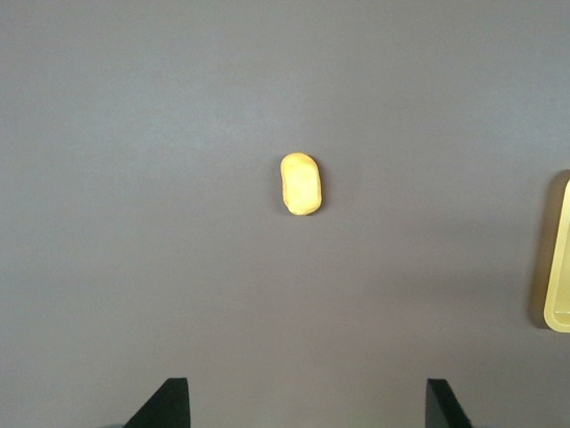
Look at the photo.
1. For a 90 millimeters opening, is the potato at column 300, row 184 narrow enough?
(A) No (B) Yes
(B) Yes
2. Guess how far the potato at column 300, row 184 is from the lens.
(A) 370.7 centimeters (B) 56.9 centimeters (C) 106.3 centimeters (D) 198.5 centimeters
(B) 56.9 centimeters
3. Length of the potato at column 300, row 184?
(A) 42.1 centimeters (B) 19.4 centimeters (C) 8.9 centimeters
(C) 8.9 centimeters
